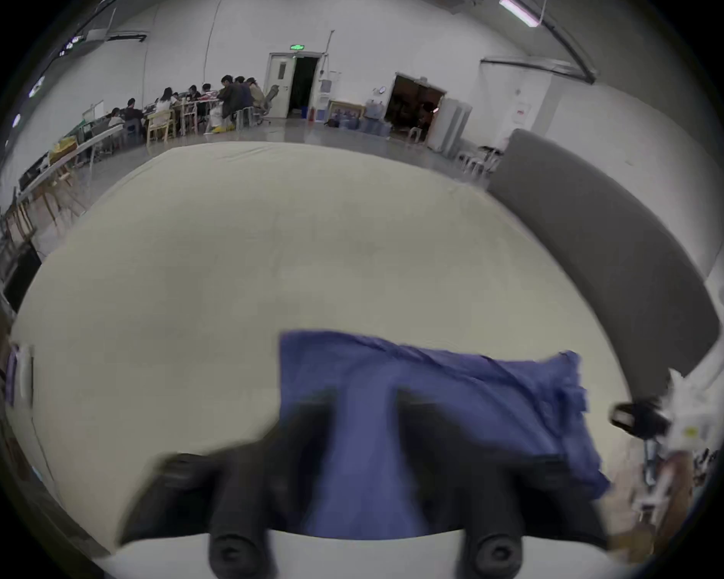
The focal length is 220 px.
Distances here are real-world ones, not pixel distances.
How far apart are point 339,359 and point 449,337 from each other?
179mm

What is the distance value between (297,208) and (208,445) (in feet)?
1.602

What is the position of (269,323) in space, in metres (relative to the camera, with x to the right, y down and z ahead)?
(-0.124, 0.045, 0.275)

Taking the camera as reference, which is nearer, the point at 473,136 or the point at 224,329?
the point at 224,329

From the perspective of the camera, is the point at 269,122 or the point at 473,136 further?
the point at 473,136

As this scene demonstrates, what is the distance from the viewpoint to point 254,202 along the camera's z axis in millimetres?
469

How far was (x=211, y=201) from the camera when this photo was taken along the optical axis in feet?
1.444

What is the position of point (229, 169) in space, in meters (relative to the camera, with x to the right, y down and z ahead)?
(-0.450, -0.411, 0.585)

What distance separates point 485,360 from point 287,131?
497.6 centimetres

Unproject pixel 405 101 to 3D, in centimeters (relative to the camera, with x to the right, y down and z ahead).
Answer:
(136.9, -592.3, 511.4)

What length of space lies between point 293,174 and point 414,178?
0.547m

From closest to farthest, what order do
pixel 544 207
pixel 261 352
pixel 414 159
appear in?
pixel 261 352
pixel 544 207
pixel 414 159

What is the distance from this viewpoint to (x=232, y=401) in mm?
196

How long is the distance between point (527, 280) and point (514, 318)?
23.3cm

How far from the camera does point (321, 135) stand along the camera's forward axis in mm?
3715

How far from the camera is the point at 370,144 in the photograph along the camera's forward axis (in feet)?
12.855

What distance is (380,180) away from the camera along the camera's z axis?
2.448ft

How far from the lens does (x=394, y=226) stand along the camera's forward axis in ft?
1.720

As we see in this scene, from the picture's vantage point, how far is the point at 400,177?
84.1 centimetres

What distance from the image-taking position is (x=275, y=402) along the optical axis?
0.210 metres

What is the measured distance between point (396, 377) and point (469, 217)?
736 mm

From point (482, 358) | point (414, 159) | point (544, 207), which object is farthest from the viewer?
point (414, 159)

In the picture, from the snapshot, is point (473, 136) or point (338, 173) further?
point (473, 136)
